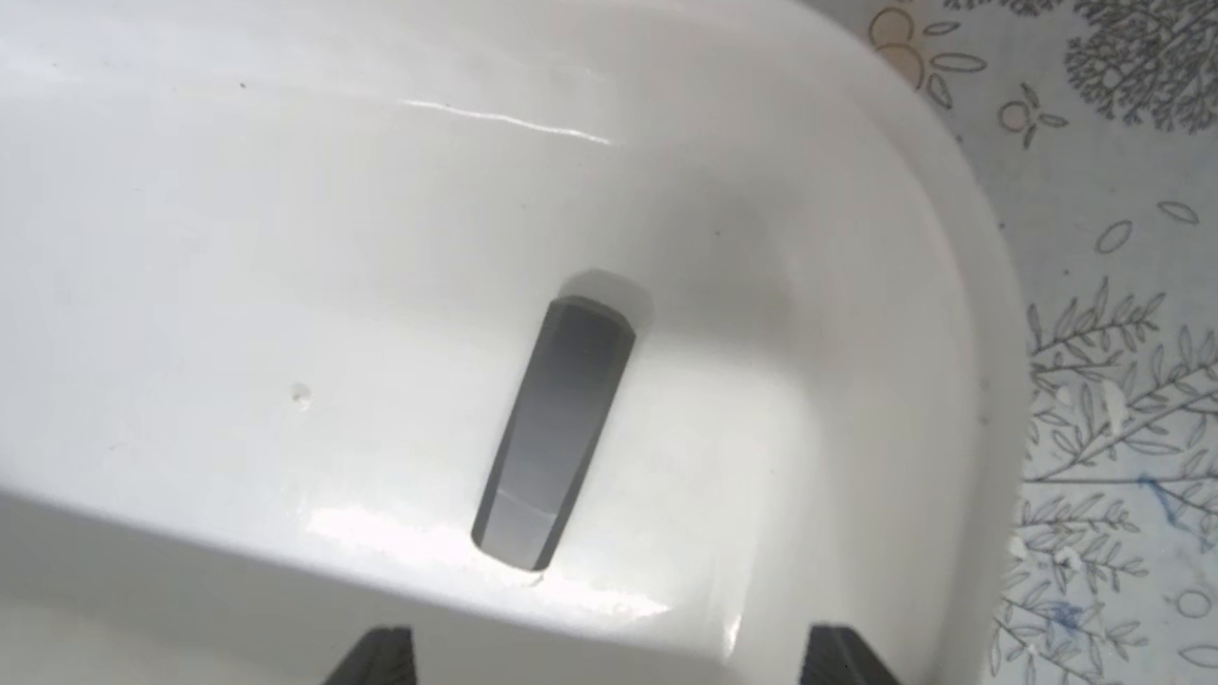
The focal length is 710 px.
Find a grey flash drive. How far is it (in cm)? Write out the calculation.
Position in the image: (552, 434)
Edge pixels: (505, 562), (599, 303)
Size in pixels = √((599 − 505)² + (562 − 303)²) = 276 px
Physical size ≈ 5.9 cm
Depth = focal length × physical size ÷ size in pixels = 710 × 5.9 ÷ 276 = 15.2 cm
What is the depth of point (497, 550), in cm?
15.7
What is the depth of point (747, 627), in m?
0.153
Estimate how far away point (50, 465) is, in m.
0.170
